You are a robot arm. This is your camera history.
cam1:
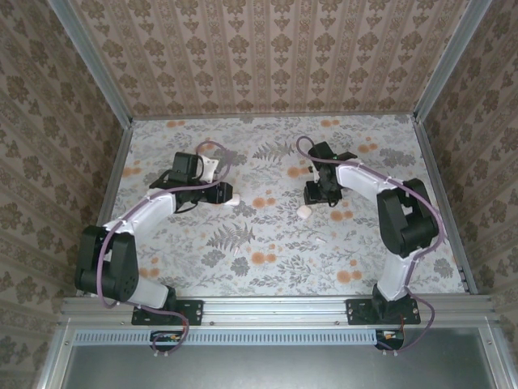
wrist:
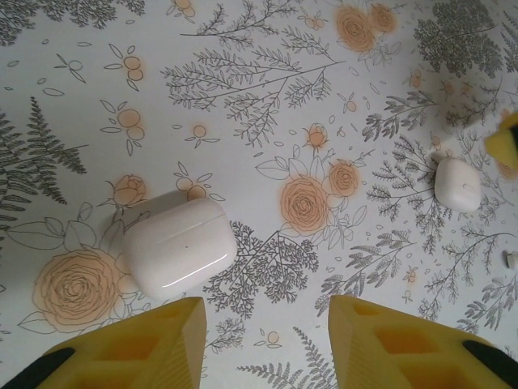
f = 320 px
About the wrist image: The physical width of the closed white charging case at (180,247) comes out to 2.2 inches.
